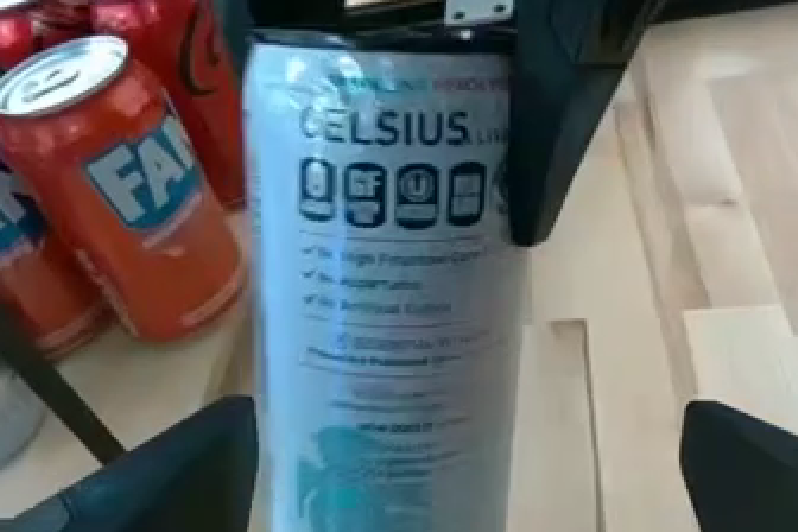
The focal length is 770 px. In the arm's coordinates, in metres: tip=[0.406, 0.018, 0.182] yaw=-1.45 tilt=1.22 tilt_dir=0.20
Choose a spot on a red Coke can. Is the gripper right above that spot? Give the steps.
Red Coke can: pixel (32, 3)
Where the gripper would land: below the picture
Gap right in the picture ≈ -0.187 m
Gap up in the picture ≈ 0.290 m
Picture right, in the arm's axes = (cos(yaw), sin(yaw)) = (cos(-1.45), sin(-1.45)) = (0.121, -0.993)
Picture up, in the arm's axes = (-sin(yaw), cos(yaw)) = (0.993, 0.121)
Move = gap right * picture right + gap up * picture up = -0.187 * (0.121, -0.993) + 0.290 * (0.993, 0.121) = (0.265, 0.221) m
Target = tip + move = (0.406, 0.018) + (0.265, 0.221) = (0.671, 0.239) m
Distance to move = sqrt(0.265^2 + 0.221^2) = 0.345 m
Lined up (within 0.02 m)? 0.345 >= 0.02, so no
